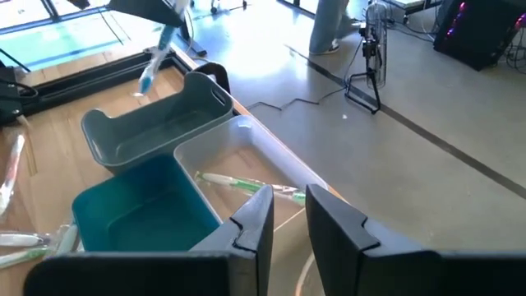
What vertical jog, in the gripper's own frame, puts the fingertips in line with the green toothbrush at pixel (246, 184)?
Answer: 4.9 in down
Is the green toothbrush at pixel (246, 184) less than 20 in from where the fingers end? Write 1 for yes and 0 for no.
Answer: 1
